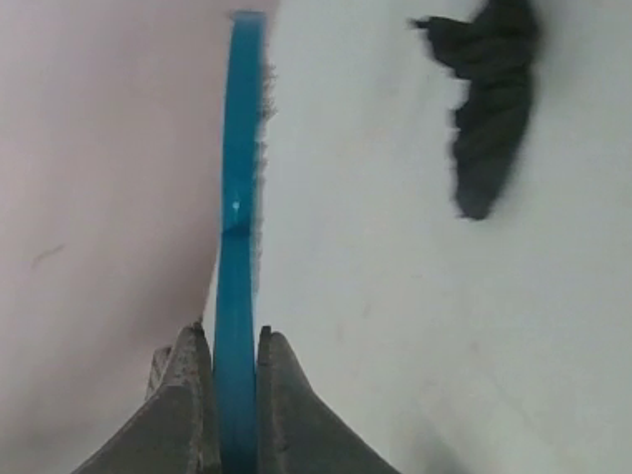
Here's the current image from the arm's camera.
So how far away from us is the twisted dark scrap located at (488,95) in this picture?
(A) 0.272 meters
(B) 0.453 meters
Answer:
A
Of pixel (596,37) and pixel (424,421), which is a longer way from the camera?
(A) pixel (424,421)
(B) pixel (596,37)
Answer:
A
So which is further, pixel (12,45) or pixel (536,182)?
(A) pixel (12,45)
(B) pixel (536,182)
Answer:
A
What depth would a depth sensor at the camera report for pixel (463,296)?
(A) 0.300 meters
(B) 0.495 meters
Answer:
A
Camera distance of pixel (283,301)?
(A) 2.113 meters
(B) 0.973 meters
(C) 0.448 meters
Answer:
C
